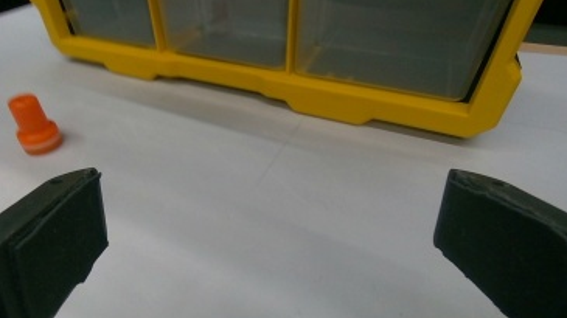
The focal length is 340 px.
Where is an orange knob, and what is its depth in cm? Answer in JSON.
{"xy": [39, 135], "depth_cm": 22.6}
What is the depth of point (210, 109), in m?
0.27
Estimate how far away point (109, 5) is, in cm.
29.5
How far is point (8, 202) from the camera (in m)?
0.20
